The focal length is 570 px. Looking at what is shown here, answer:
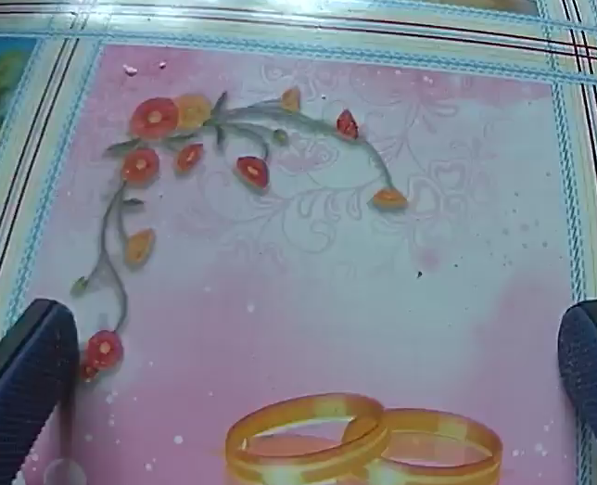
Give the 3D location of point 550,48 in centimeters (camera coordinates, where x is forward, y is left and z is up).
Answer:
(14.2, -7.1, 5.2)

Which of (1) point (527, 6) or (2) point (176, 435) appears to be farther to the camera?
(1) point (527, 6)

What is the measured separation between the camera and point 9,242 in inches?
4.84

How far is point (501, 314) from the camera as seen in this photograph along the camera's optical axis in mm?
115

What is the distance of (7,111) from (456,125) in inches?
4.64

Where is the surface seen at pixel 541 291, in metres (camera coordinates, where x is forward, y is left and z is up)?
(0.117, -0.053, -0.012)

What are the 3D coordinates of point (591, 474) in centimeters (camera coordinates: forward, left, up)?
(10.0, -5.9, -5.0)

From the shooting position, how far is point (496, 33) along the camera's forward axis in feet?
0.47

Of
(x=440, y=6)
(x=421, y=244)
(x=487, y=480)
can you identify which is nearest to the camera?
(x=487, y=480)

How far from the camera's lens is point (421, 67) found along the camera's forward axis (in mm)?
140

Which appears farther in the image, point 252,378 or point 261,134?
point 261,134

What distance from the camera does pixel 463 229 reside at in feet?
0.40

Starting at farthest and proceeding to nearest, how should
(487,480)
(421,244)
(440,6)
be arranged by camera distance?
1. (440,6)
2. (421,244)
3. (487,480)

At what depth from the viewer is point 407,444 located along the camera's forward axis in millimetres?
105

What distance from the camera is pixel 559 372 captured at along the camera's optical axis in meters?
0.11

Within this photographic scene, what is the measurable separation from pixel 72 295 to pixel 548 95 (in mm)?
127

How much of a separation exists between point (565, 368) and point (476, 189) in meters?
0.05

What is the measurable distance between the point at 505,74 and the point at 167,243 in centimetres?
9.6

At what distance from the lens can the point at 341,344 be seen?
0.11 m

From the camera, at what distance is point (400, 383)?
11.0 centimetres

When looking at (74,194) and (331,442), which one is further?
(74,194)

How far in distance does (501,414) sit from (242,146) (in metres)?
0.08
